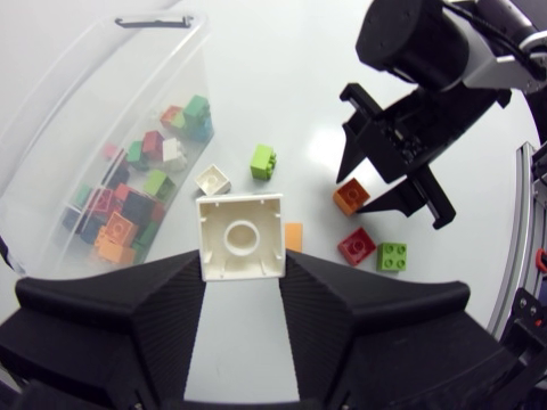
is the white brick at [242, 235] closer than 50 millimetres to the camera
nope
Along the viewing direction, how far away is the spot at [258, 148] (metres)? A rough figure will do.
roughly 0.30 metres
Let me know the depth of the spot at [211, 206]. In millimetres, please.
roughly 94 millimetres
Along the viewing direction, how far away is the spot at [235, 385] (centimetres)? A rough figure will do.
roughly 24 centimetres
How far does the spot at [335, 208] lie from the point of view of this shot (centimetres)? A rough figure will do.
roughly 31 centimetres
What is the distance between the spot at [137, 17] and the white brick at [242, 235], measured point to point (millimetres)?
roughly 297 millimetres
